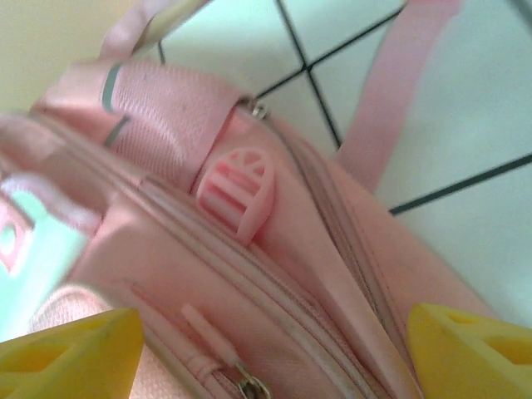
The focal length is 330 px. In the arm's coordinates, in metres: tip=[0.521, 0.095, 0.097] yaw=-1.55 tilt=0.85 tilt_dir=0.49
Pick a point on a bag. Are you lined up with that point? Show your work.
Bag: at (272, 280)
Going straight down, the gripper lands at: (300, 319)
Gap right in the picture ≈ -0.010 m
Gap up in the picture ≈ 0.013 m
Picture right, in the arm's axes = (cos(yaw), sin(yaw)) = (cos(-1.55), sin(-1.55)) = (0.021, -1.000)
Picture up, in the arm's axes = (-sin(yaw), cos(yaw)) = (1.000, 0.021)
Move = gap right × picture right + gap up × picture up = -0.010 × (0.021, -1.000) + 0.013 × (1.000, 0.021) = (0.013, 0.010) m
New position = tip + move = (0.521, 0.095) + (0.013, 0.010) = (0.534, 0.105) m
Distance to move = √(0.013² + 0.010²) = 0.016 m
Lined up (within 0.02 m)? 0.016 < 0.02, so yes
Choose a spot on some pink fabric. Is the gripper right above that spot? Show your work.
Pink fabric: at (377, 125)
Going straight down, the gripper lands at: (300, 319)
Gap right in the picture ≈ 0.025 m
Gap up in the picture ≈ 0.093 m
Picture right, in the arm's axes = (cos(yaw), sin(yaw)) = (cos(-1.55), sin(-1.55)) = (0.021, -1.000)
Picture up, in the arm's axes = (-sin(yaw), cos(yaw)) = (1.000, 0.021)
Move = gap right × picture right + gap up × picture up = 0.025 × (0.021, -1.000) + 0.093 × (1.000, 0.021) = (0.094, -0.023) m
New position = tip + move = (0.521, 0.095) + (0.094, -0.023) = (0.615, 0.072) m
Distance to move = √(0.094² + (-0.023)²) = 0.097 m
Lined up (within 0.02 m)? 0.097 ≥ 0.02, so no
